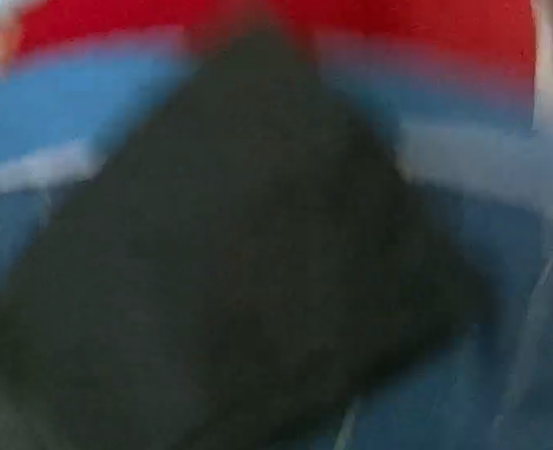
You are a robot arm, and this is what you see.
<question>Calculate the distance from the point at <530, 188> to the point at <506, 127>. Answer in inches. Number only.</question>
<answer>0.6</answer>
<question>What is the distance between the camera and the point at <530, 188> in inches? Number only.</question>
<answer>4.2</answer>
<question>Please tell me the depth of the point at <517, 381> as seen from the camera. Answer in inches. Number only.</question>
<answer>4.0</answer>
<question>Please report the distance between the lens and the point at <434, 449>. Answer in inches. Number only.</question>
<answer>4.1</answer>
